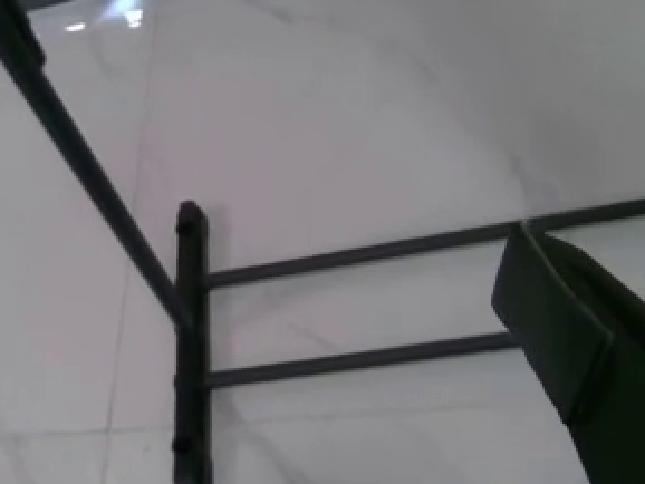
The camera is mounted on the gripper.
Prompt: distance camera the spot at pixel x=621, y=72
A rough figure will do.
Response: Its depth is about 41 inches.

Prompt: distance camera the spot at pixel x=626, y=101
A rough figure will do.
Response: Its depth is about 40 inches.

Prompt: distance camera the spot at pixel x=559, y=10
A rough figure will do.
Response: Its depth is about 44 inches.

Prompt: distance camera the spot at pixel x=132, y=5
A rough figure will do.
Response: Its depth is about 52 inches.

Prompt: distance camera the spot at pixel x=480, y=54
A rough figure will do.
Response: Its depth is about 43 inches.

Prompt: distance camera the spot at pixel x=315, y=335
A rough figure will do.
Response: Its depth is about 34 inches.

